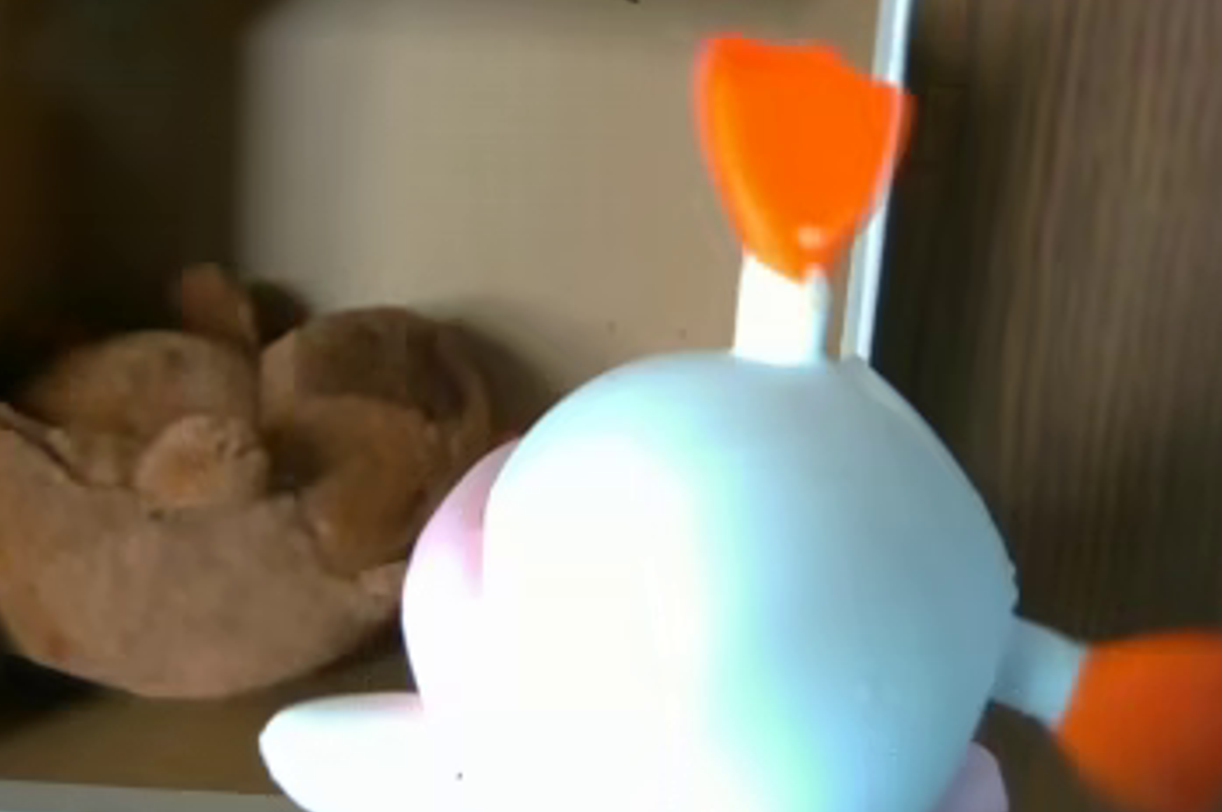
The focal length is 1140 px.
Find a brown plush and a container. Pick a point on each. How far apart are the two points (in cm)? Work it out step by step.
Brown plush: at (183, 498), depth ≈ 21.5 cm
Container: at (285, 47), depth ≈ 29.0 cm
Difference across the image ≈ 11.2 cm
Depth difference = 29.0 − 21.5 = 7.5 cm
Straight-line distance = √(difference across the image² + depth difference²) = √(11.2² + 7.5²) = 13.5 cm
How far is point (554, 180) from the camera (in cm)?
30.1
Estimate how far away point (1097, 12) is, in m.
0.302
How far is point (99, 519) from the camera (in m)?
0.214
